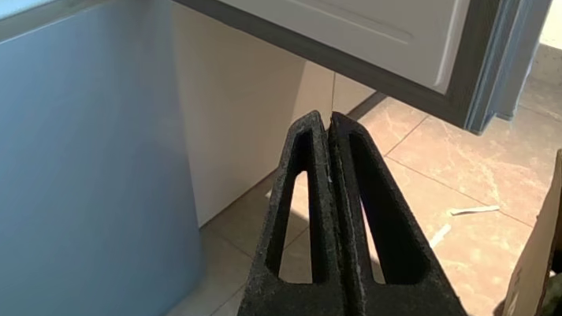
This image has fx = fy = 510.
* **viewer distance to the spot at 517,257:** 131 cm.
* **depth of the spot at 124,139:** 85 cm.
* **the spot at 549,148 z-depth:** 161 cm.
